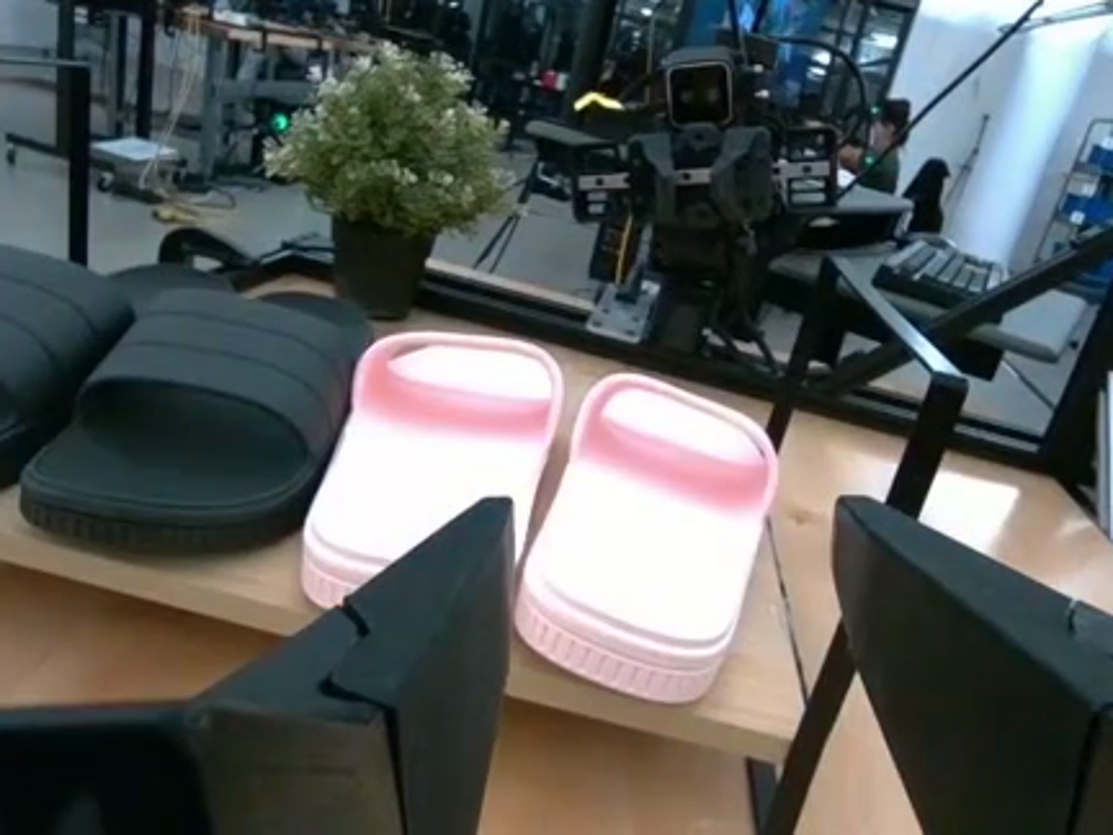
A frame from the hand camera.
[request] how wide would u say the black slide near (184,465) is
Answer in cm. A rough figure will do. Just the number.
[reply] 9
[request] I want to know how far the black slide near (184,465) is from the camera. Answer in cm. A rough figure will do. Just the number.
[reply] 31
